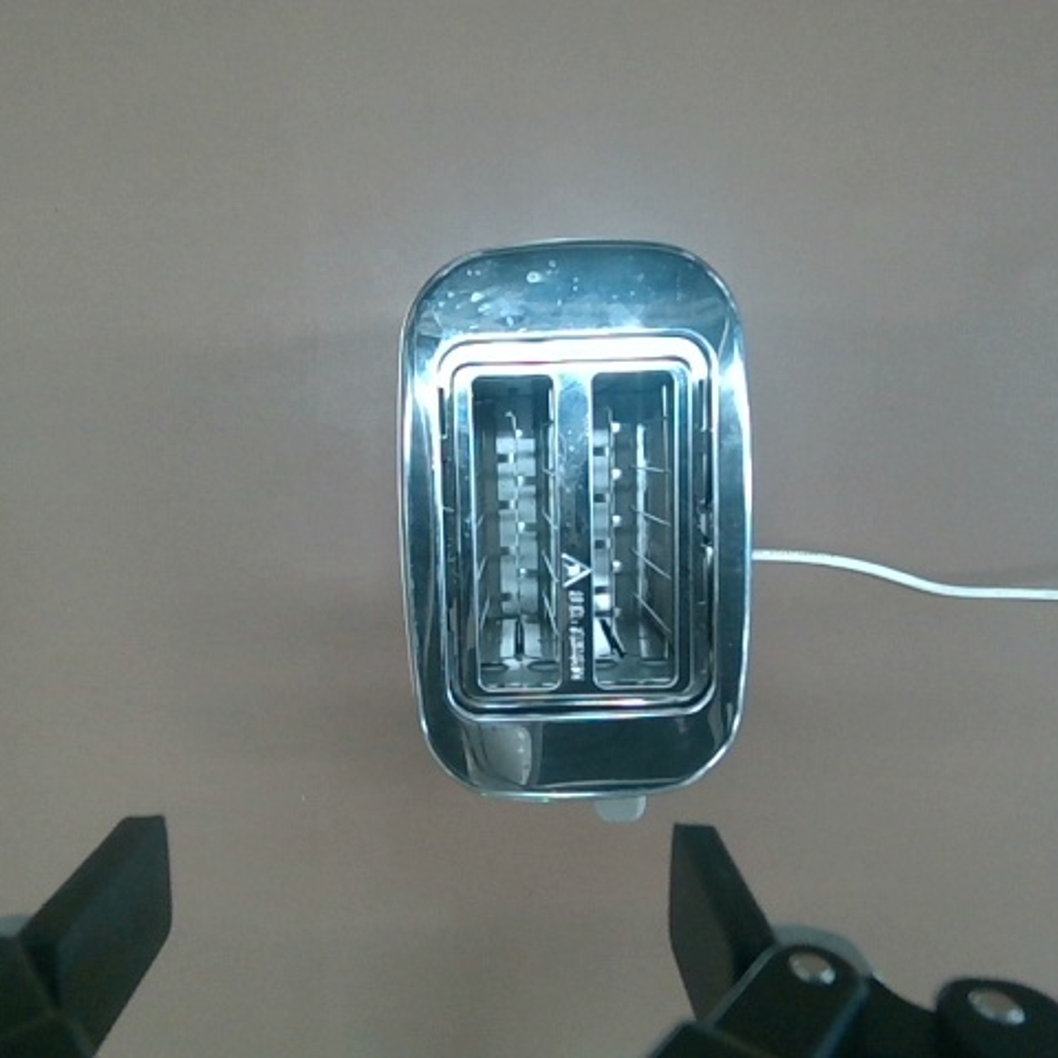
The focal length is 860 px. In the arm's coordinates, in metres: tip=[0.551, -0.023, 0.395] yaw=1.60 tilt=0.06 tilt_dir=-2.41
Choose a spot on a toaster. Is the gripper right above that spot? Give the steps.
Toaster: pixel (569, 574)
Spot straight below the gripper: (474, 630)
Offset right in the picture ~ 0.043 m
Offset up in the picture ~ 0.026 m
Picture right, in the arm's axes = (cos(yaw), sin(yaw)) = (cos(1.60), sin(1.60)) = (-0.029, 1.000)
Picture up, in the arm's axes = (-sin(yaw), cos(yaw)) = (-1.000, -0.029)
Move = offset right * picture right + offset up * picture up = 0.043 * (-0.029, 1.000) + 0.026 * (-1.000, -0.029) = (-0.027, 0.042) m
Goal = tip + move = (0.551, -0.023) + (-0.027, 0.042) = (0.524, 0.019) m
Distance to move = sqrt((-0.027)**2 + 0.042**2) = 0.050 m
Lined up (within 0.02 m)? 0.050 >= 0.02, so no
